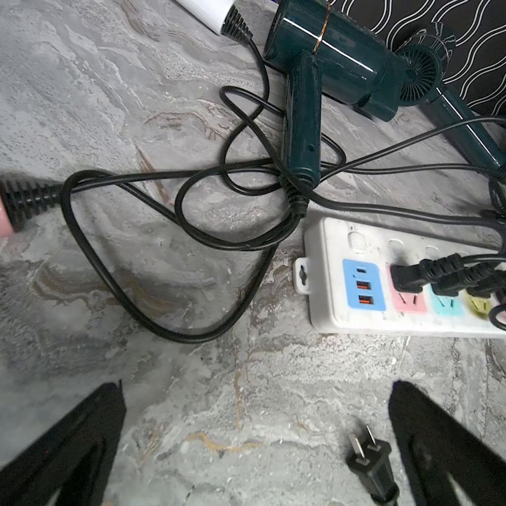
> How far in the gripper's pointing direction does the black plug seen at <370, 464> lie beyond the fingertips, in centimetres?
That'd be 3.6 cm.
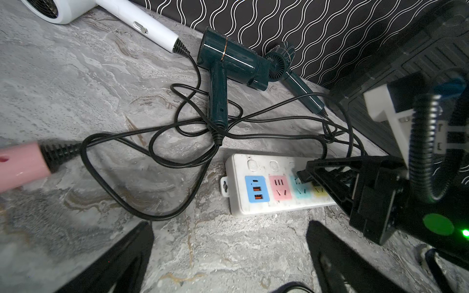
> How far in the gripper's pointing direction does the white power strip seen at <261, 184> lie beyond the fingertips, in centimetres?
That'd be 11.6 cm.
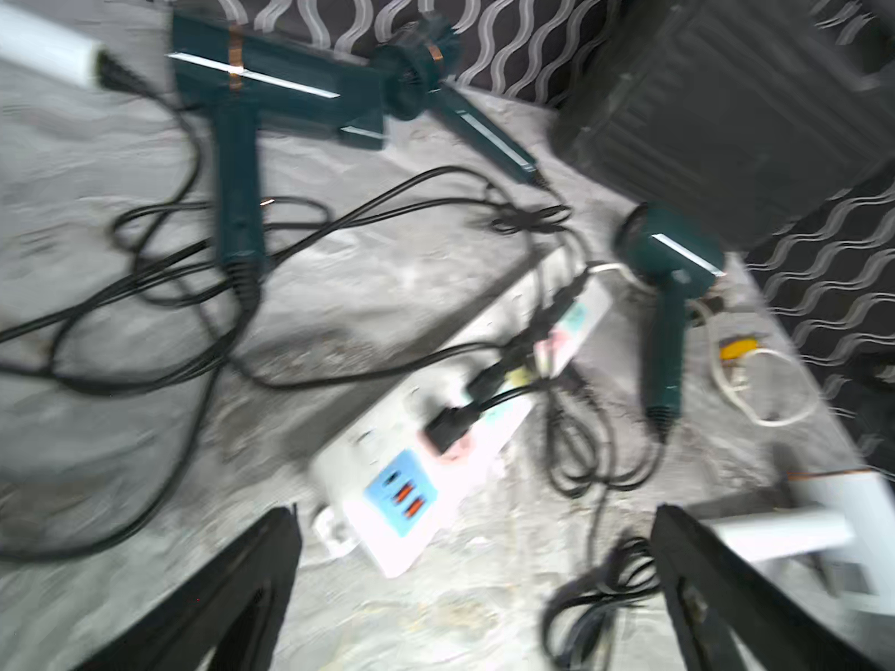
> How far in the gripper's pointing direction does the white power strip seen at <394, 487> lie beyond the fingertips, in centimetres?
That'd be 9.2 cm.
